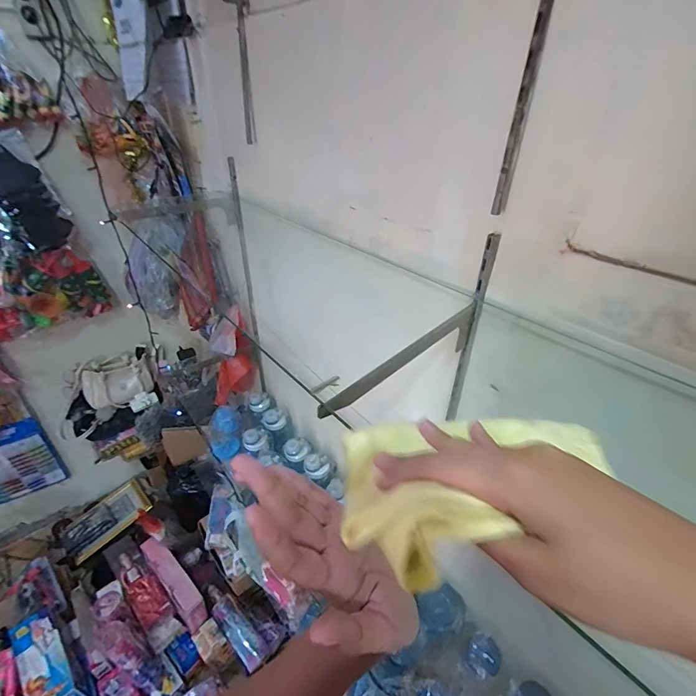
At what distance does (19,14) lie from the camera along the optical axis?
0.91m

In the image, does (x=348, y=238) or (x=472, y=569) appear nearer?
(x=348, y=238)

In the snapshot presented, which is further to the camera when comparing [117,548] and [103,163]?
[117,548]

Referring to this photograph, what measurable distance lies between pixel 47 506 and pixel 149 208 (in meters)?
1.37

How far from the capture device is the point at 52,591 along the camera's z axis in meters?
1.26

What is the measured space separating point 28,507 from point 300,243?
164.8cm

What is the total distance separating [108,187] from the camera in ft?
3.71

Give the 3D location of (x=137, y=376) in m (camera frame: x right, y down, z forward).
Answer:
(-0.826, 0.111, 1.493)

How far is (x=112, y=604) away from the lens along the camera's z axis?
1052mm

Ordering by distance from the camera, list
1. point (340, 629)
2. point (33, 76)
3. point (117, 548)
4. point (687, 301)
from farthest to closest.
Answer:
point (117, 548) > point (33, 76) > point (687, 301) > point (340, 629)

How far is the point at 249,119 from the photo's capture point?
718 millimetres

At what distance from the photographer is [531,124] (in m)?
0.36

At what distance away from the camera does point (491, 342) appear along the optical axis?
1.546 ft

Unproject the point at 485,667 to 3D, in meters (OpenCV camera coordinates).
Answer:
(0.228, 0.527, 0.627)

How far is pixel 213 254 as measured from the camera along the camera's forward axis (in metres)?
1.07

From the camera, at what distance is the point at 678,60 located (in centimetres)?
29.8

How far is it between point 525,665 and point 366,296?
0.83 meters

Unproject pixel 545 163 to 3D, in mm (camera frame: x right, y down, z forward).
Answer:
(191, -179, 368)

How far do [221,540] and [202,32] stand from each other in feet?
4.40

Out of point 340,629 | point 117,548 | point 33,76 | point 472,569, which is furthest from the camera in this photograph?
point 117,548

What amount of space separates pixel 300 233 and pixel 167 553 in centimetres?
109.5

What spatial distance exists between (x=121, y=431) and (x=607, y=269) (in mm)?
1494

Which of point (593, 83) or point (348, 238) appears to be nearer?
point (593, 83)
